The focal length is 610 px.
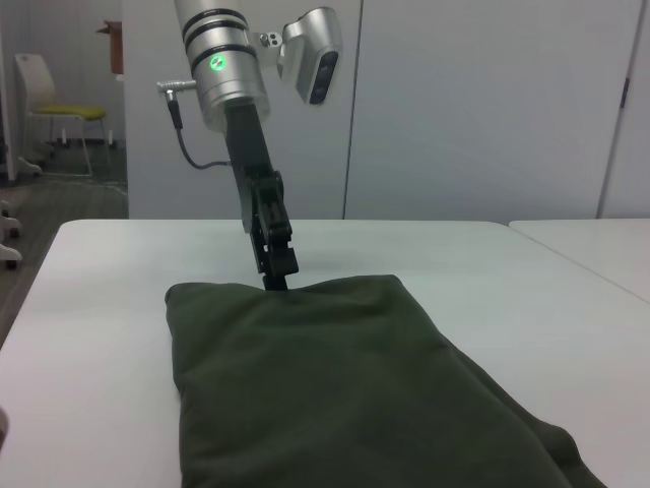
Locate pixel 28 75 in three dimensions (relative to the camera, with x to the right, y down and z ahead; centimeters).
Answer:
(-177.8, -100.7, 366.5)

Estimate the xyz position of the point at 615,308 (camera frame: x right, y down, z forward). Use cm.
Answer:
(27.8, 6.0, 60.6)

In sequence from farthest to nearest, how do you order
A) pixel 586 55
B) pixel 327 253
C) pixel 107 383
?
pixel 586 55, pixel 327 253, pixel 107 383

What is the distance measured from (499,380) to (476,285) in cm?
20.1

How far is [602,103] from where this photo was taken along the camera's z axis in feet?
2.995

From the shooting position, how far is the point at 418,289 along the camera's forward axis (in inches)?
24.19

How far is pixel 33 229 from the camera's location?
2789 mm

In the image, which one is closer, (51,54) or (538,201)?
(538,201)

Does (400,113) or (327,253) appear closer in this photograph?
(327,253)

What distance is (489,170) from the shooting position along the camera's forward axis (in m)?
0.966

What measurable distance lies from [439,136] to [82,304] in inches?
24.47

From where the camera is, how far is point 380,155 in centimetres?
98.6

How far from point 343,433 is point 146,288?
306mm

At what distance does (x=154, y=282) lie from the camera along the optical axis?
0.577 metres

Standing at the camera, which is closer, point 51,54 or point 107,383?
point 107,383

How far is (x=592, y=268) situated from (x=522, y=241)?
110 mm

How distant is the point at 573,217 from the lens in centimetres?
97.3

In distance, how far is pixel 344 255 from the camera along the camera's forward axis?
701mm

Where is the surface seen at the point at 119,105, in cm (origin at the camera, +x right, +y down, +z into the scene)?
(-153.6, -102.8, 451.1)

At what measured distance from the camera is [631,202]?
0.970m

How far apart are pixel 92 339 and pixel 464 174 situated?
66.9 cm

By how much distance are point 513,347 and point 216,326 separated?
243 mm

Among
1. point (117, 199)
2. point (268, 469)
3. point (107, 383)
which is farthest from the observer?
point (117, 199)
